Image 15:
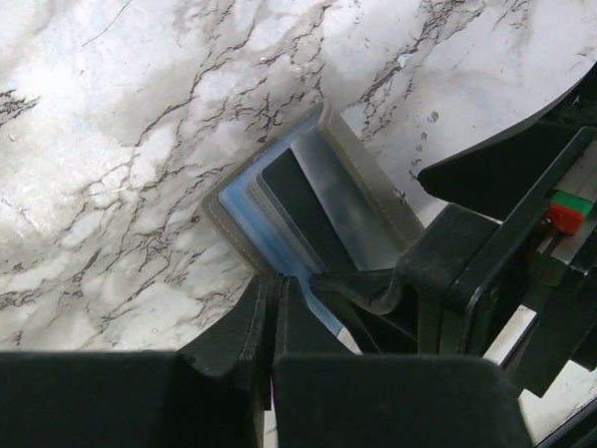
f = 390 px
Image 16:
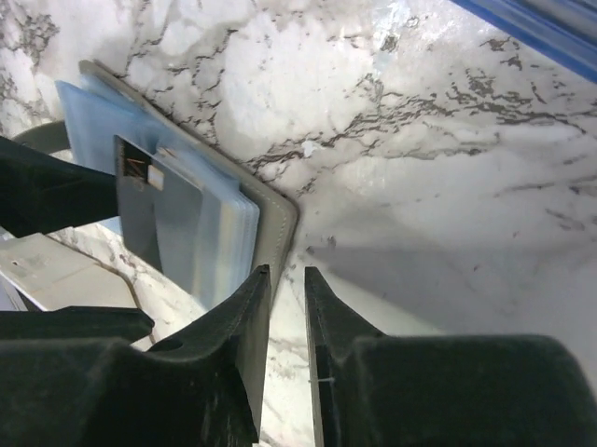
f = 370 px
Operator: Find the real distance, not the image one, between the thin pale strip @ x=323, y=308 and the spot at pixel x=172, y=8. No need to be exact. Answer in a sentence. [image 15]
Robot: It's about 6 inches.
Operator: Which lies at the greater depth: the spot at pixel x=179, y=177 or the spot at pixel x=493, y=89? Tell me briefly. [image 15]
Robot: the spot at pixel x=493, y=89
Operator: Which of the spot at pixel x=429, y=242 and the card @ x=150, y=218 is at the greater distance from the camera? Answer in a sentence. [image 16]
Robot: The card @ x=150, y=218 lies farther out.
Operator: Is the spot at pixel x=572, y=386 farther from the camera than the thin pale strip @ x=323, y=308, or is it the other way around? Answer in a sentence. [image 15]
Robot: The spot at pixel x=572, y=386 is further.
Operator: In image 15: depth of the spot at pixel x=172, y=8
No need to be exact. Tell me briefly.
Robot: About 7 inches.
